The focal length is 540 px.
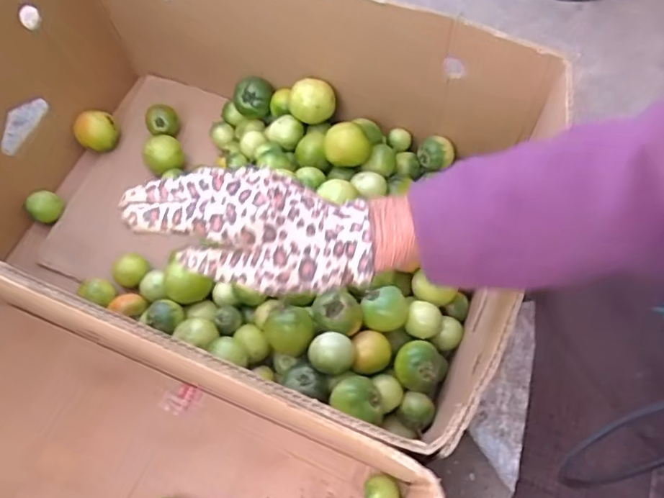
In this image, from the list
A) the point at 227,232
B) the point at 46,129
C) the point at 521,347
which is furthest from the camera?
the point at 46,129

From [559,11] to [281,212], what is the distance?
0.662 m

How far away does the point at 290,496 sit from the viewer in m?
0.502

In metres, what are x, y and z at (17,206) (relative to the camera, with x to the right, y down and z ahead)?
(-0.381, -0.051, 0.651)

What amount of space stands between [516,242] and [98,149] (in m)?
0.533

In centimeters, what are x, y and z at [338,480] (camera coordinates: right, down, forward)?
(0.6, 21.7, 50.3)

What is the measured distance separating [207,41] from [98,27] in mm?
125

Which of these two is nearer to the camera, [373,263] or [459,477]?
[373,263]

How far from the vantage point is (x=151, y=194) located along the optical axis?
346mm

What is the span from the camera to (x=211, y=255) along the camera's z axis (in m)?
0.335

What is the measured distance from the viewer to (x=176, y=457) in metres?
0.527

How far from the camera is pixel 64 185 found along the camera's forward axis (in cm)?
66.6

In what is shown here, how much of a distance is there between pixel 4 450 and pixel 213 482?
0.705 feet

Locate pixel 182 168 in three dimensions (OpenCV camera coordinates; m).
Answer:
(-0.178, -0.095, 0.638)

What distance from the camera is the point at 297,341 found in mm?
477

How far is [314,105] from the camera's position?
1.884 feet

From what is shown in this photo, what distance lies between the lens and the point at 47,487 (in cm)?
52.1

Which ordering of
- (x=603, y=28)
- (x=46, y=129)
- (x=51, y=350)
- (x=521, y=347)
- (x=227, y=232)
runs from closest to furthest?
(x=227, y=232), (x=521, y=347), (x=51, y=350), (x=46, y=129), (x=603, y=28)

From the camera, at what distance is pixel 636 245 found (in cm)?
30.8

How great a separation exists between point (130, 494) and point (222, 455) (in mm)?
94

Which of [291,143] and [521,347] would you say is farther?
[291,143]

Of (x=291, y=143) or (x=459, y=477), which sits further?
(x=291, y=143)

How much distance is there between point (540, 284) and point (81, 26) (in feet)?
1.875
